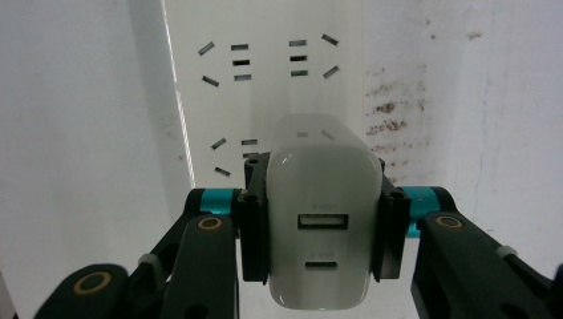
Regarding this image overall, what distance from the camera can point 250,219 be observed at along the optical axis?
7.7 cm

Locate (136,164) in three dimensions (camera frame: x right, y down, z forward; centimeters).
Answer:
(-8.2, 0.3, 16.3)

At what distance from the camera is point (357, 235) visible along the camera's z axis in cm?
7.9

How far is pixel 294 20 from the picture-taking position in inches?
4.81

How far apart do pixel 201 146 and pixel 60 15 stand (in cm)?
9.7

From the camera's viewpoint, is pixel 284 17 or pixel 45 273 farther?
pixel 45 273

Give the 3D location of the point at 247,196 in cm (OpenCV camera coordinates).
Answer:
(-0.9, 1.0, 7.9)

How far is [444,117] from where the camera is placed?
167mm

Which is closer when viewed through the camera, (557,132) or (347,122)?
(347,122)

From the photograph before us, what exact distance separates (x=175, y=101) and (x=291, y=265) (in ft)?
0.370

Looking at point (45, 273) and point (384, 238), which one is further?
point (45, 273)

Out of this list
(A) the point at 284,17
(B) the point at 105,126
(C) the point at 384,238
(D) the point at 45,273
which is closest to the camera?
(C) the point at 384,238

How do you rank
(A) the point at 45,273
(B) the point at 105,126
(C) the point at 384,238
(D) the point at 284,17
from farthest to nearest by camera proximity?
(A) the point at 45,273
(B) the point at 105,126
(D) the point at 284,17
(C) the point at 384,238

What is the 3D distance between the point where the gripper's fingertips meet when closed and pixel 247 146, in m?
0.036

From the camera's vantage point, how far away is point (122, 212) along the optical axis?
6.70 inches

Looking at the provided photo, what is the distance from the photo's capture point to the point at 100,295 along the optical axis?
0.167ft

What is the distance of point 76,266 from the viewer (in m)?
0.178

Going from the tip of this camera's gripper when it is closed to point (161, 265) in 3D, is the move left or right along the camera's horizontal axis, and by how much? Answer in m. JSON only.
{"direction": "left", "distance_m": 0.037}

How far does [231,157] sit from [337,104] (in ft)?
0.181

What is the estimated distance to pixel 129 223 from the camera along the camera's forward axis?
0.172m

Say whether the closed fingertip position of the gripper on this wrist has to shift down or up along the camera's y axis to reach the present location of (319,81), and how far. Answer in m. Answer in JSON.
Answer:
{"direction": "up", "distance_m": 0.041}

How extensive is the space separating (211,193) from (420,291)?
0.201ft

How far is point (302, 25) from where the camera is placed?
0.123 meters

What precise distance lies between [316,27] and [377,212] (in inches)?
3.33

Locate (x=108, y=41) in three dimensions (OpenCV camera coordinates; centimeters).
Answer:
(-8.8, -6.0, 14.6)

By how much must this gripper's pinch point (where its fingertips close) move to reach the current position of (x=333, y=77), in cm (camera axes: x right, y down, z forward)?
(1.5, -4.3, 1.7)
